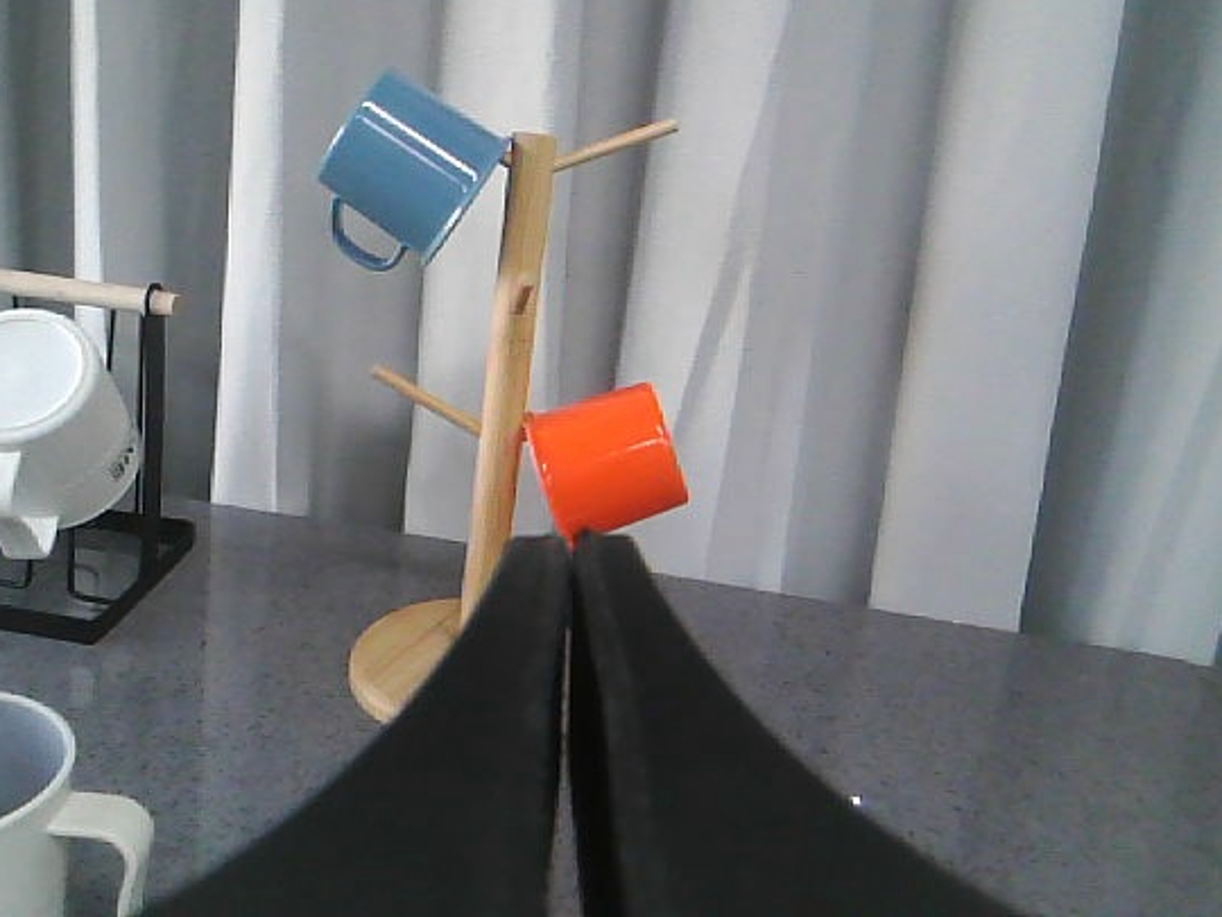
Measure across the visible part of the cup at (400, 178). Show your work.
Real size ≈ 6.7 cm
Opposite edges: (336, 134), (459, 219)
Size in the image = √((459 - 336)² + (219 - 134)²) = 150 px
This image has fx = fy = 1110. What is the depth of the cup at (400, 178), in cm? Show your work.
Depth = focal length · real size / size in the image = 1110 · 6.7 / 150 = 49.6 cm
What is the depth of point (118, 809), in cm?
35.4
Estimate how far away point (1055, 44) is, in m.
0.62
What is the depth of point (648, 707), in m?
0.08
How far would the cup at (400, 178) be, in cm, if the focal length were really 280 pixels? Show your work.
Depth = focal length · real size / size in the image = 280 · 6.7 / 150 = 12.5 cm
